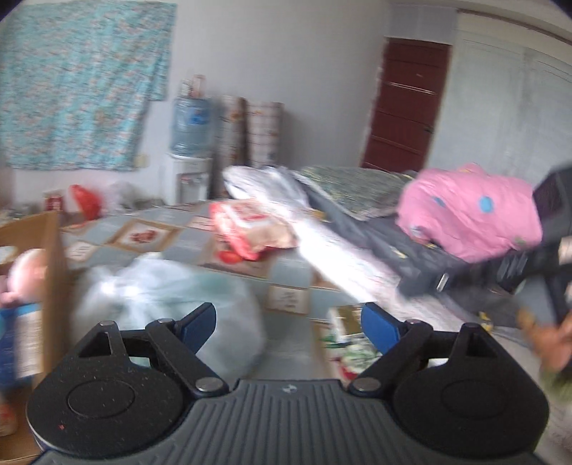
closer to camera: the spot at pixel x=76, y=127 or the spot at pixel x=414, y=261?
The spot at pixel x=414, y=261
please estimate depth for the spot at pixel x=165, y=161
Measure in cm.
163 centimeters
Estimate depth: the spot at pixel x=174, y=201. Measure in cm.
165 centimeters
